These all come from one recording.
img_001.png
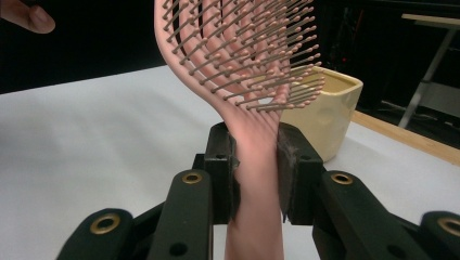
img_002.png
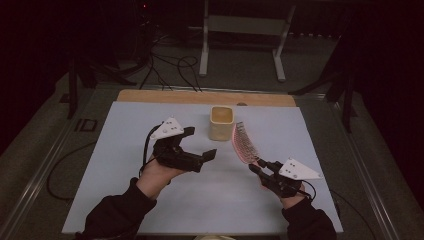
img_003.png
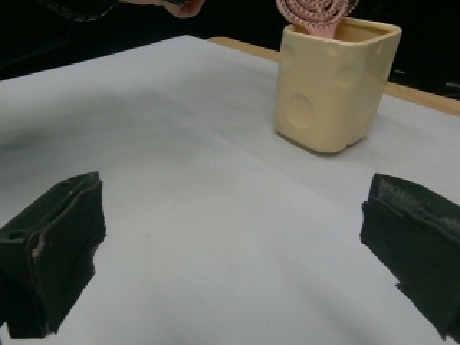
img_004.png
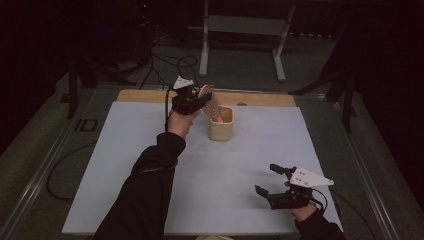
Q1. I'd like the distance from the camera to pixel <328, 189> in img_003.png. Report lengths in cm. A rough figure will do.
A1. 28

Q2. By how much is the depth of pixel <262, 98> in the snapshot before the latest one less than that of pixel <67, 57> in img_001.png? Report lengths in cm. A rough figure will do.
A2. 19

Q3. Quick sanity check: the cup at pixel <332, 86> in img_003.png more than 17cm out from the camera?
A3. Yes.

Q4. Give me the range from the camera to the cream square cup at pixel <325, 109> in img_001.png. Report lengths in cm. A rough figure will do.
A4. 25

